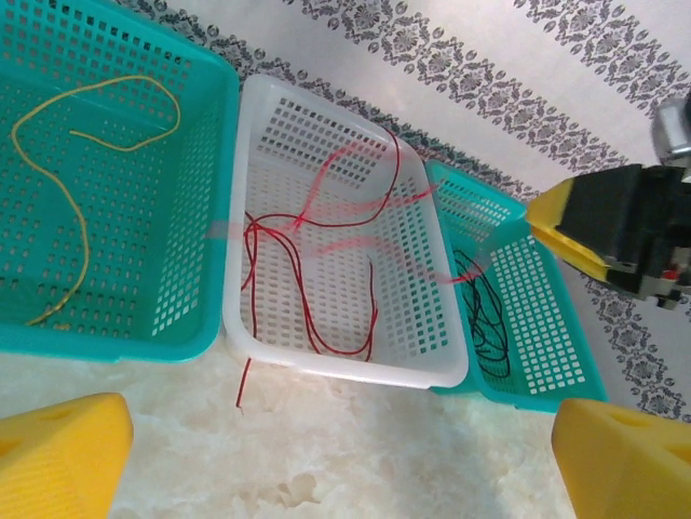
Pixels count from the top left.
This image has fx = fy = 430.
[request] How far are you from the teal basket near x=147, y=300? Measure from the fingertips. (in centimeters) No need to be exact.
[reply] The distance separating the teal basket near x=147, y=300 from the fingertips is 35 centimeters.
